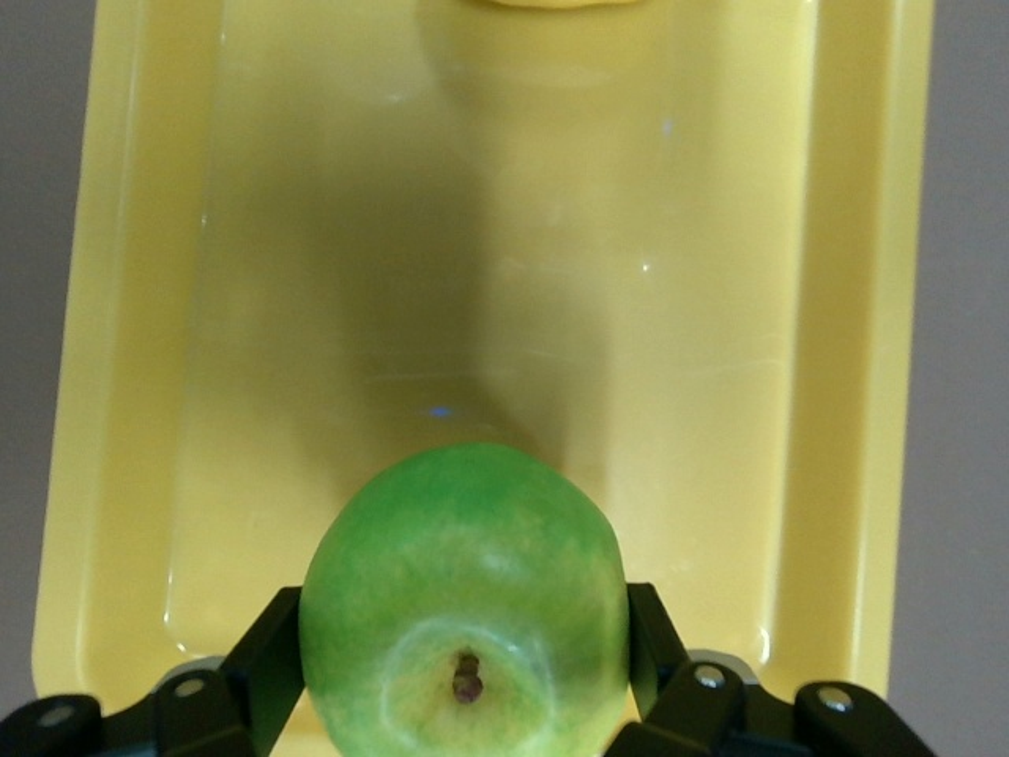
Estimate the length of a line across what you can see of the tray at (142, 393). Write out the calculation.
Physical span ≈ 25.9 cm
Opposite edges: (65, 355), (907, 355)
Apparent span = 907 - 65 = 842 px
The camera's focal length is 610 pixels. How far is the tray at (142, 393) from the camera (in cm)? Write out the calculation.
Distance from the camera = focal length * physical span / apparent span = 610 * 25.9 / 842 = 18.8 cm
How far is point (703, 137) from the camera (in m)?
0.222
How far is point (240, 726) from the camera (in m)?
0.092
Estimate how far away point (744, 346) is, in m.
0.221
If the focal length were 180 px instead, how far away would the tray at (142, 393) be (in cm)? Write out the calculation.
Distance from the camera = focal length * physical span / apparent span = 180 * 25.9 / 842 = 5.5 cm
